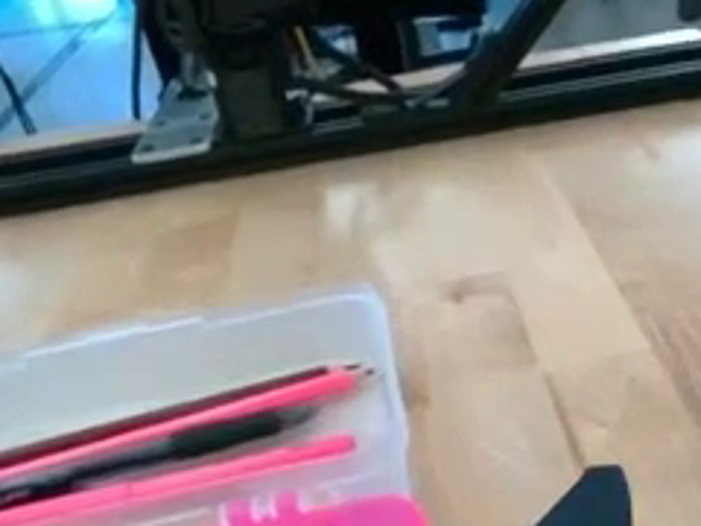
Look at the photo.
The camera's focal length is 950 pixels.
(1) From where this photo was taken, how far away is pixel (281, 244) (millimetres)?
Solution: 551
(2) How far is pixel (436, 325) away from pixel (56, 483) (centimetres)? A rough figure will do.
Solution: 16
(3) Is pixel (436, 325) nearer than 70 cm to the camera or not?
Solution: yes
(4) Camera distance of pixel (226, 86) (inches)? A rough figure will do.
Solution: 26
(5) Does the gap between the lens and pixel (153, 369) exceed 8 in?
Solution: yes
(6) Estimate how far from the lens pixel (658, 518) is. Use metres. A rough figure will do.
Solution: 0.29
